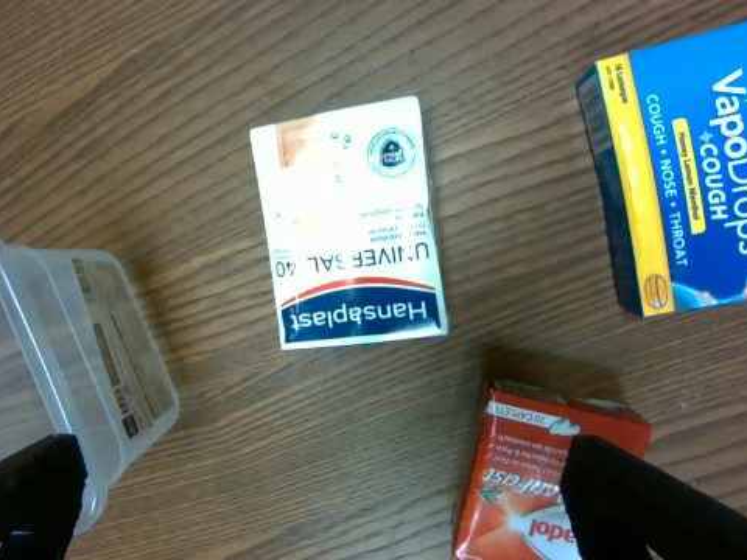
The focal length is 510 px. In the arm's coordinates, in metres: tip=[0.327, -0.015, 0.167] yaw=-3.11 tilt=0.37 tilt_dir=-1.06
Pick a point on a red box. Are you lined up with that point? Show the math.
Red box: at (512, 521)
Where the gripper would land: (372, 324)
Error right in the picture ≈ 0.066 m
Error up in the picture ≈ -0.092 m
Picture right, in the arm's axes = (cos(yaw), sin(yaw)) = (cos(-3.11), sin(-3.11)) = (-1.000, -0.032)
Picture up, in the arm's axes = (-sin(yaw), cos(yaw)) = (0.032, -1.000)
Move = error right × picture right + error up × picture up = 0.066 × (-1.000, -0.032) + (-0.092) × (0.032, -1.000) = (-0.069, 0.090) m
New position = tip + move = (0.327, -0.015) + (-0.069, 0.090) = (0.258, 0.075) m
Length of the move = √((-0.069)² + 0.090²) = 0.113 m
Lined up (within 0.02 m)? 0.113 ≥ 0.02, so no
